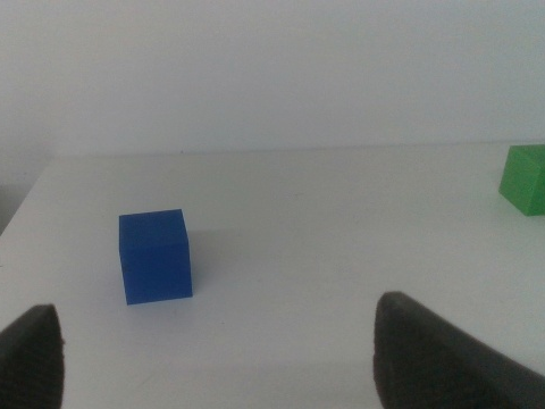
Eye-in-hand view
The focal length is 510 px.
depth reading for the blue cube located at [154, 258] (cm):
36.2
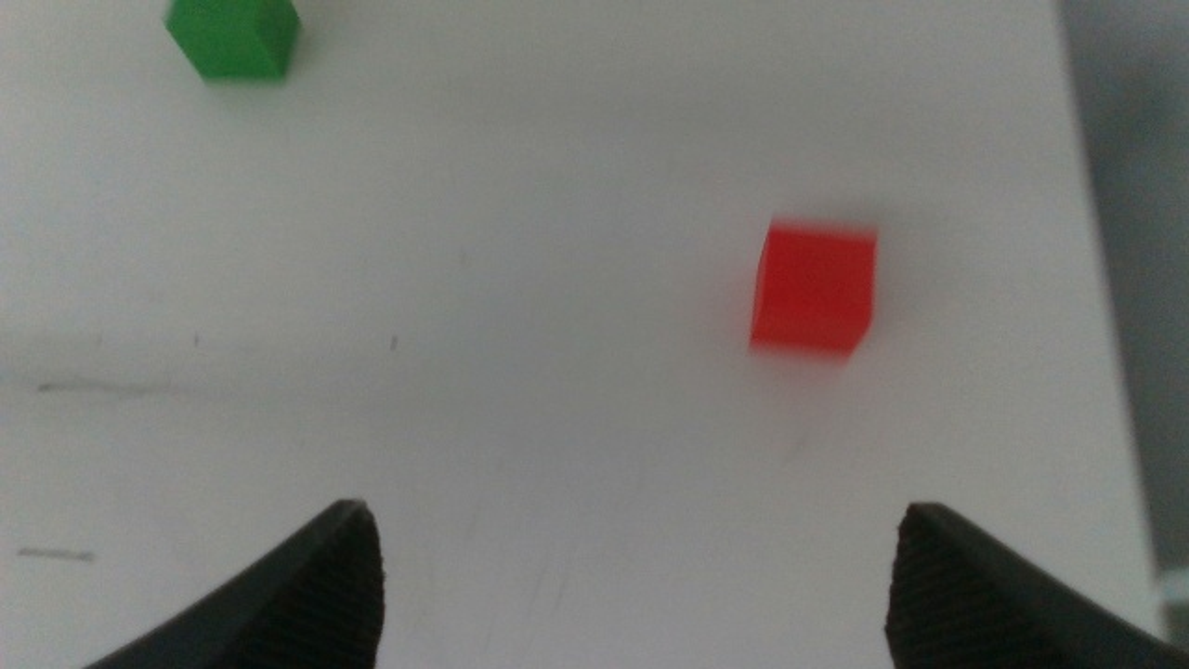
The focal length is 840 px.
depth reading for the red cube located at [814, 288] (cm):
37.8
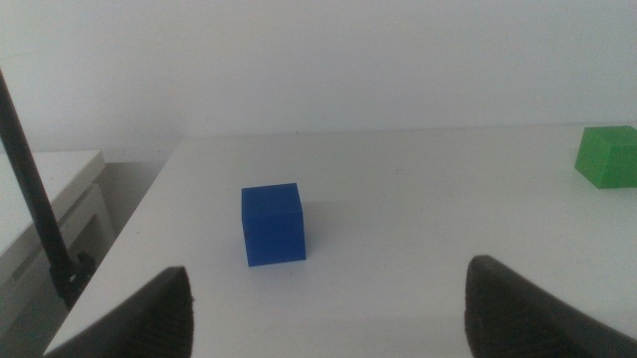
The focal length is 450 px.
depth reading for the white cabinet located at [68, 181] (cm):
55.0
